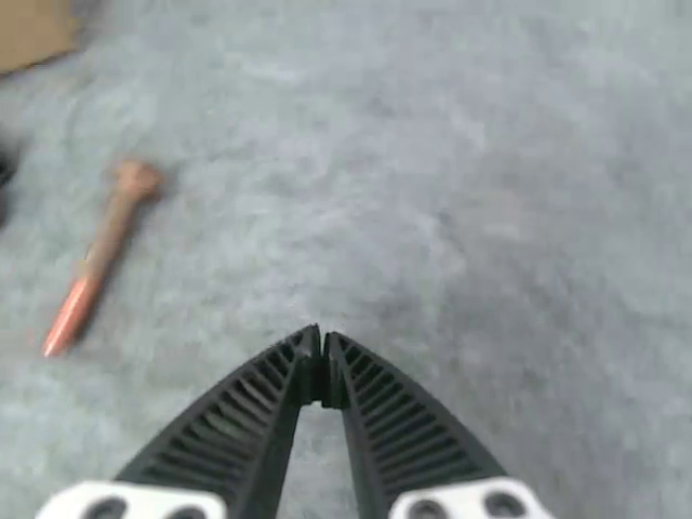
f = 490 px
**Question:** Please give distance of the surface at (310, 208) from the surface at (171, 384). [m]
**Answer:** 0.077

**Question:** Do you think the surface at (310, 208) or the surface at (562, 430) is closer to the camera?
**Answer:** surface at (562, 430)

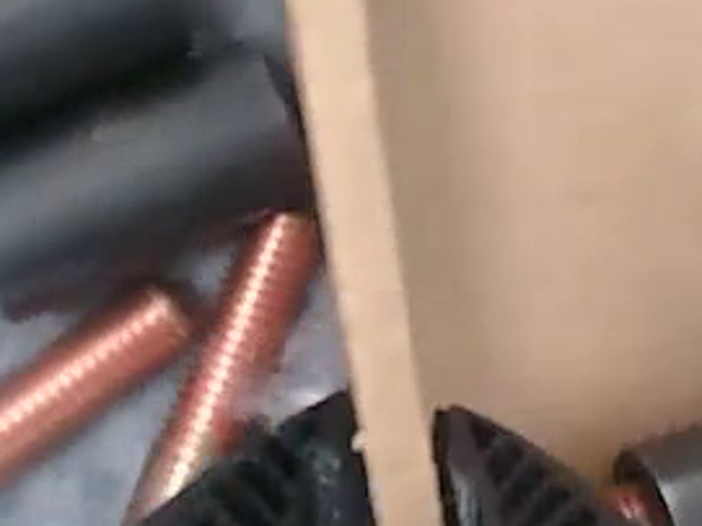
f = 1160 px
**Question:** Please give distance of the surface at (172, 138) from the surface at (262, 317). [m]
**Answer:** 0.024

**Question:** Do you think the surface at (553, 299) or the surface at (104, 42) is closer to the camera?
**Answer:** surface at (104, 42)

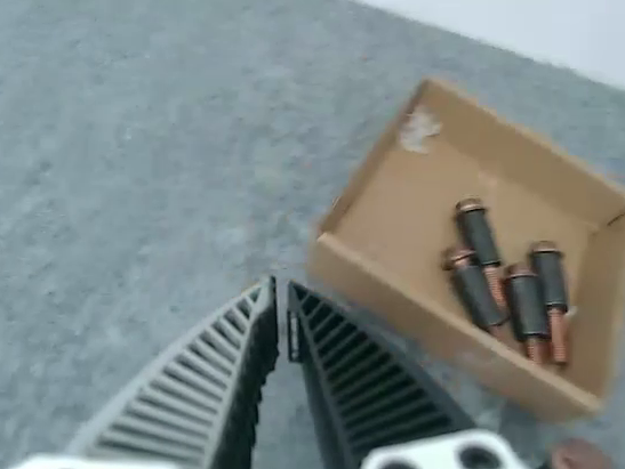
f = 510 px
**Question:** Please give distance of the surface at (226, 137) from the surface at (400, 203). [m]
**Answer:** 0.112

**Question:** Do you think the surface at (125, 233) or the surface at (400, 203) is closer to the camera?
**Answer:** surface at (125, 233)

